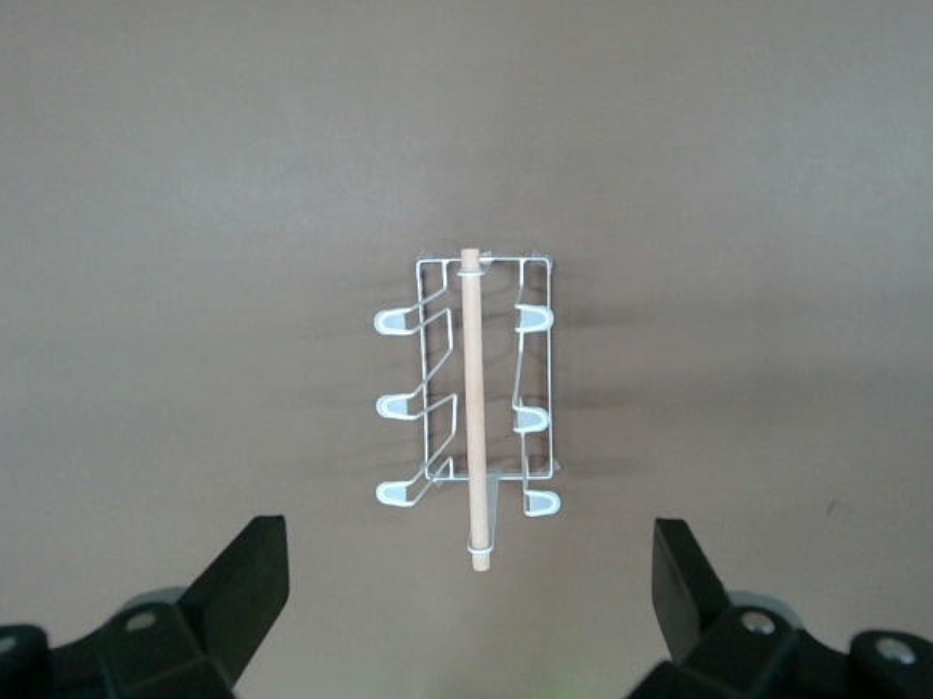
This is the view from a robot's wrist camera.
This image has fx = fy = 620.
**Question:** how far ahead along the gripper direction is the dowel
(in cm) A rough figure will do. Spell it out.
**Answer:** Twenty-nine centimetres

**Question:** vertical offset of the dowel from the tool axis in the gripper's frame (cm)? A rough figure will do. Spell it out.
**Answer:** Up by nine centimetres

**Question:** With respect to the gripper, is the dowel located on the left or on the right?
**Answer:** Left

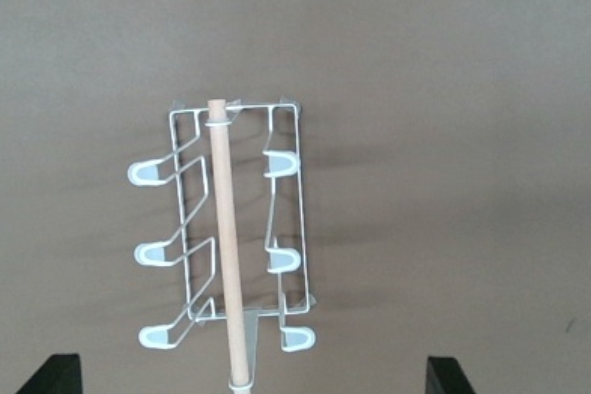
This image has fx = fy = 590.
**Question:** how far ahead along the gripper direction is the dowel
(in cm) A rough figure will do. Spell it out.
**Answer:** Twenty-eight centimetres

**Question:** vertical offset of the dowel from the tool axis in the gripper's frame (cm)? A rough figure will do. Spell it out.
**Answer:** Up by nine centimetres

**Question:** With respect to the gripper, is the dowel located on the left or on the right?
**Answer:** Left

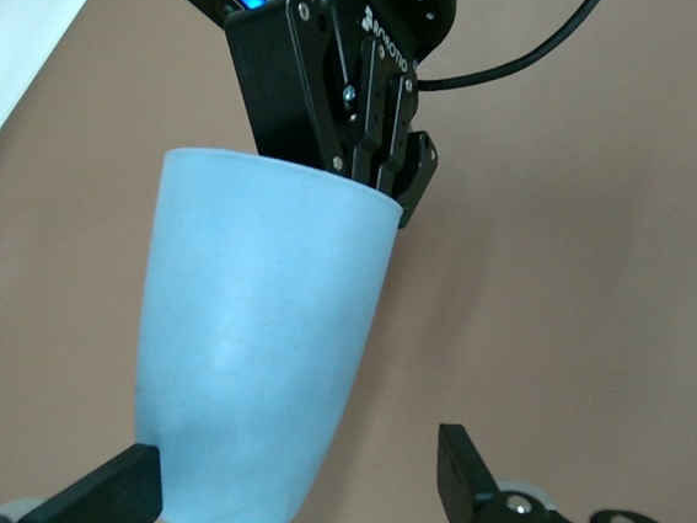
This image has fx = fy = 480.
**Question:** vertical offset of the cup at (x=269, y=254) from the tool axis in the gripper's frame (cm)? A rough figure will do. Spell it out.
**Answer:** Up by seven centimetres

